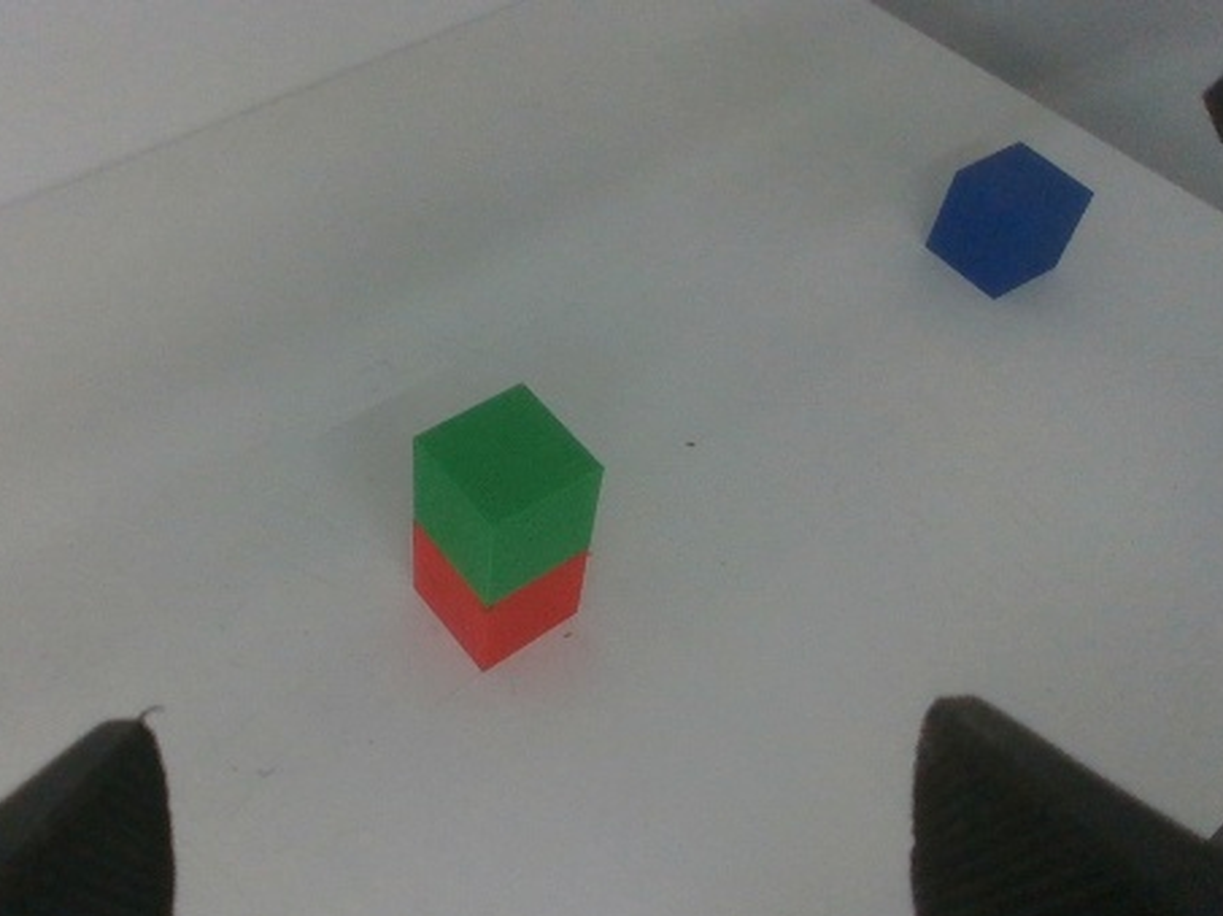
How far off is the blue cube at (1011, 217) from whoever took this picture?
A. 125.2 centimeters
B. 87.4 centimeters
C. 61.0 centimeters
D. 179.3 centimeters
C.
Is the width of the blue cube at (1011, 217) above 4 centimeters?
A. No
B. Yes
B.
